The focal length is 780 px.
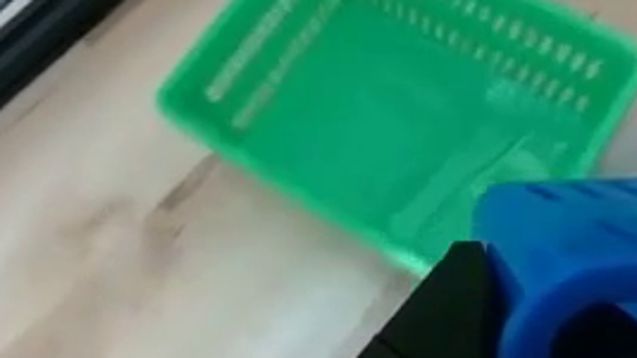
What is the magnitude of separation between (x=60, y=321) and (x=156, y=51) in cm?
13.1

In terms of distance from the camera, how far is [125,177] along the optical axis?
14.30 inches

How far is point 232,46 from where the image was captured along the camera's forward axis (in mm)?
317

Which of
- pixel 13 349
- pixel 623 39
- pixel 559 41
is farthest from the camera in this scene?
pixel 13 349

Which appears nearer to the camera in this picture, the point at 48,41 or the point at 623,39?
the point at 623,39

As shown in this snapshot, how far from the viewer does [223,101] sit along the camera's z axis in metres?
0.33

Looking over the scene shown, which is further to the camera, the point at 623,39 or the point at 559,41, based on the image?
the point at 559,41

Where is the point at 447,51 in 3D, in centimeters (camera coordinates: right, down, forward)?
(5.8, -5.7, 34.2)

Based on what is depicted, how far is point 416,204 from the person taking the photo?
1.079 feet

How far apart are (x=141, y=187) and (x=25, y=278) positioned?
6.2 centimetres

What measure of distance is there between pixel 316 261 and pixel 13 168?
151 mm

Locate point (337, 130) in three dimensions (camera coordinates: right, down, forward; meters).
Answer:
(0.009, -0.022, 0.348)

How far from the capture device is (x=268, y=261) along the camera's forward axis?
33.7 cm

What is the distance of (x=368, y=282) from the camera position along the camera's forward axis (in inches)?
12.80

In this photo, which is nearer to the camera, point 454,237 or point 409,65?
point 454,237

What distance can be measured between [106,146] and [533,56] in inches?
7.81

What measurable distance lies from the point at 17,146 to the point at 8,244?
0.05 meters

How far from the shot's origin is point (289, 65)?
1.145 feet

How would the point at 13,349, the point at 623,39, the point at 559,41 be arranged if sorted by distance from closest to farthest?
the point at 623,39
the point at 559,41
the point at 13,349

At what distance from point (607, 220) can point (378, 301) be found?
23.8 centimetres

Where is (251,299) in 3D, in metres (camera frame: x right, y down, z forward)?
(-0.027, 0.050, 0.333)

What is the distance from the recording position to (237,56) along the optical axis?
32.3cm

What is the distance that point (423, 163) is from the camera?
33.6 centimetres
